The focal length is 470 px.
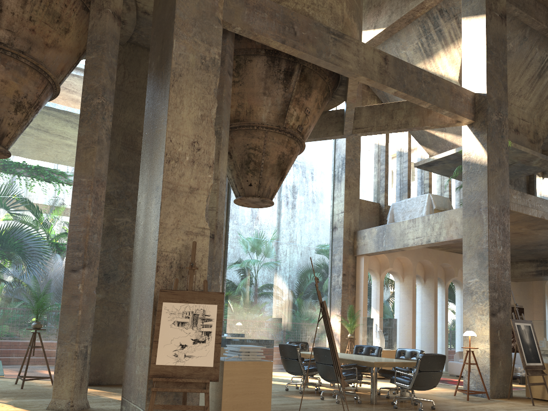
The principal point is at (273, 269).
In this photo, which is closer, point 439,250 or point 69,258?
point 69,258

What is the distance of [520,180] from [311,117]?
1274cm

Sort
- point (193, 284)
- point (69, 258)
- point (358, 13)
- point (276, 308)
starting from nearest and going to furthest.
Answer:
point (193, 284), point (69, 258), point (358, 13), point (276, 308)

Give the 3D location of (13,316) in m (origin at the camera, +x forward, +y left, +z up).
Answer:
(32.93, 18.23, -3.32)

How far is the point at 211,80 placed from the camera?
19.2 feet

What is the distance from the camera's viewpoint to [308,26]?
7.85m

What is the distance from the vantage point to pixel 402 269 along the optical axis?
47.9 feet

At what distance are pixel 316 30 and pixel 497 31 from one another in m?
4.84

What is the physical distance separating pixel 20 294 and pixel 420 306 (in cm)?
3916

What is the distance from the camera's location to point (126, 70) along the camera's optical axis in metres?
8.89

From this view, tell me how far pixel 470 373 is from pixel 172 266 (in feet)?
22.6

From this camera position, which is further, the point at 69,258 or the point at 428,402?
the point at 428,402

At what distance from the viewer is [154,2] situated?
6.65 m

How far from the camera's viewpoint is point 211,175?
18.8ft

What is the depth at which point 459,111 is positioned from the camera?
974 cm

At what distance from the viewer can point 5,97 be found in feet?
22.4

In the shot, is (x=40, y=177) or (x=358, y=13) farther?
(x=40, y=177)

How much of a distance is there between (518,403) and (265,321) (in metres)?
40.6

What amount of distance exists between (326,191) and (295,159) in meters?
51.1

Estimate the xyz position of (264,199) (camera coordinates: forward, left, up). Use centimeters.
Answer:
(924, 18, 136)

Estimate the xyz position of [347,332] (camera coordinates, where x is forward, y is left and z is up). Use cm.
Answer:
(1322, -205, -177)

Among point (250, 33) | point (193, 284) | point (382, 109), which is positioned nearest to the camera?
point (193, 284)

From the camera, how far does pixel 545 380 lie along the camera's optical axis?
348 inches
